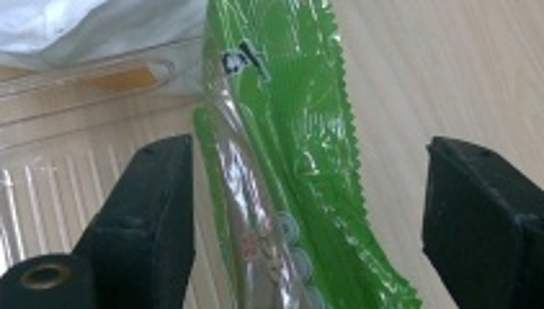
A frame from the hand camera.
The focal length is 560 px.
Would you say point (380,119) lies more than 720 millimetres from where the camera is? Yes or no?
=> no
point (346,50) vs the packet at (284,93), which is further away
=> point (346,50)
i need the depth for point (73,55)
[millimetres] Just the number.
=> 199
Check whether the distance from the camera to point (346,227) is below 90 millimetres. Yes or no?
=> no
